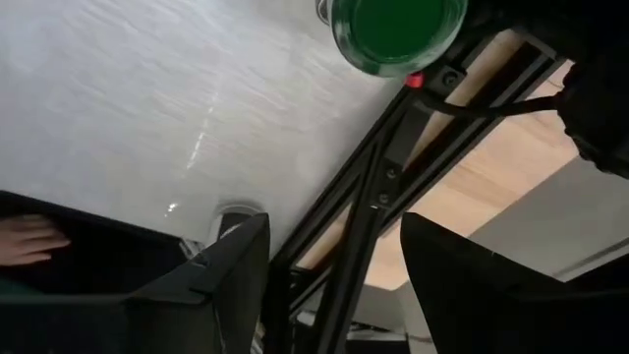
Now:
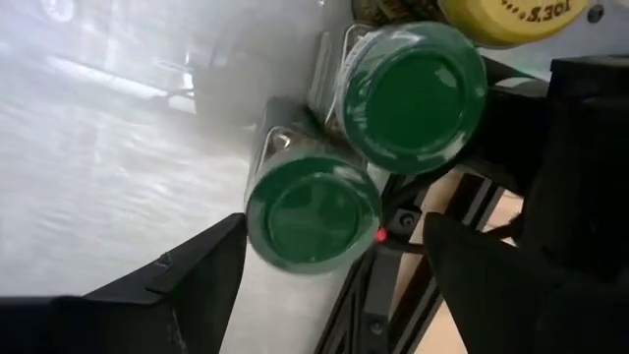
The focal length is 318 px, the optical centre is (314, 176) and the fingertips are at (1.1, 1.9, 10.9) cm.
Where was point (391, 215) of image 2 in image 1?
[437, 70]
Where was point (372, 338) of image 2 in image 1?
[385, 182]
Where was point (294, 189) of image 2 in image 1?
out of view
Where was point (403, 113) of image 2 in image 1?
out of view
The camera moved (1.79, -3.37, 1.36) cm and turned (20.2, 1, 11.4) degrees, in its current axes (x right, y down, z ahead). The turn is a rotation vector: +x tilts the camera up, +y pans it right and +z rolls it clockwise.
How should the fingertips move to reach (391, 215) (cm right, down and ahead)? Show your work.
In image 1: (437, 70)
Lens distortion: small
Without the rotation = (437, 70) rotated by (-20.2, -1, -11.4) degrees = (412, 166)
Parallax in y = 166 - 215 = -49 px
Pixels from centre = 166 - 176 = -10 px
Depth = (focal length · move down - pixels from centre · move ahead) / parallax = (318 · (-3.37) - (-10) · 1.36) / (-49) = (-1071.66 - (-13.6)) / (-49) = -1058.06 / (-49) = 21.6 cm
Right of the camera = (x - centre x) · depth / focal length = (391 - 314) · 21.6 / 318 = 5.2 cm
Down from the camera = (y - centre y) · depth / focal length = (215 - 176) · 21.6 / 318 = 2.6 cm
Offset = (right, down, depth) - fingertips = (5.2, 2.6, 21.6) - (1.1, 1.9, 10.9) = (4.1, 0.7, 10.7) cm
Between the fingers? no
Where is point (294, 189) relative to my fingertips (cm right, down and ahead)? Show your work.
In image 1: out of view, so can't triangulate
Depth ≈ 10.1 cm
Right of the camera = (x - centre x) · depth / focal length = (294 - 314) · 10.1 / 318 = -0.6 cm
Down from the camera = (y - centre y) · depth / focal length = (189 - 176) · 10.1 / 318 = 0.4 cm
Offset = (right, down, depth) - fingertips = (-0.6, 0.4, 10.1) - (1.1, 1.9, 10.9) = (-1.7, -1.5, -0.8) cm
Between the fingers? maybe
